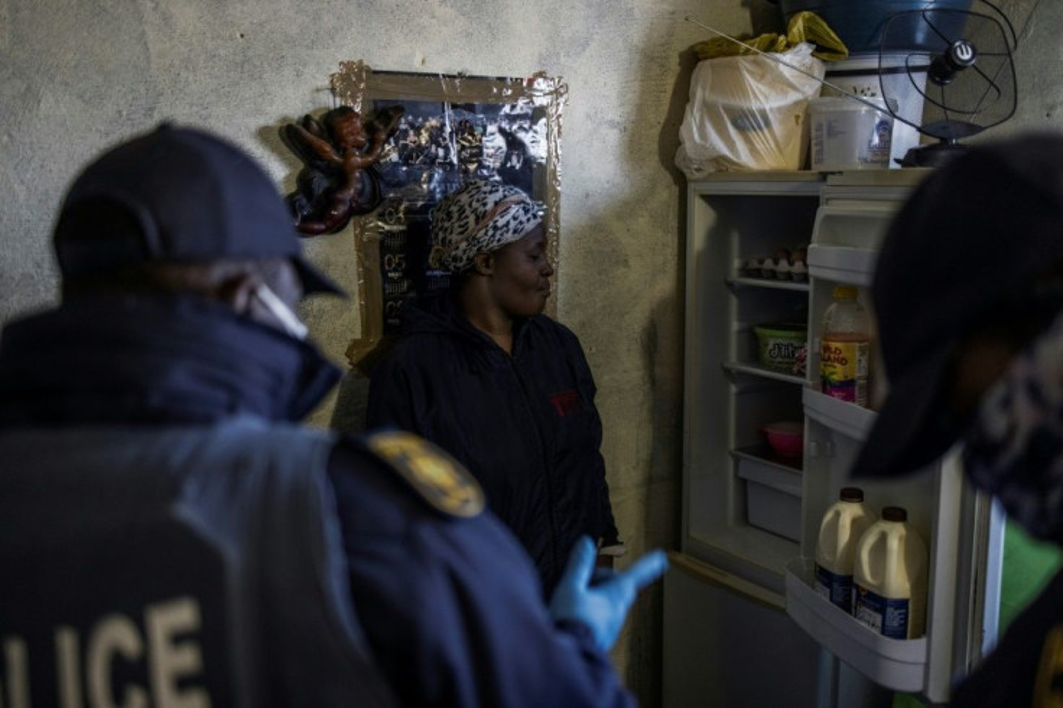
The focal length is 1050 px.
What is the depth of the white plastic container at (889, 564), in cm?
192.1
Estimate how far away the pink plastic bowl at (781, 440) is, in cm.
274.2
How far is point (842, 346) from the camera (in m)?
2.055
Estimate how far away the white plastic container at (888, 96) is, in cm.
249.8
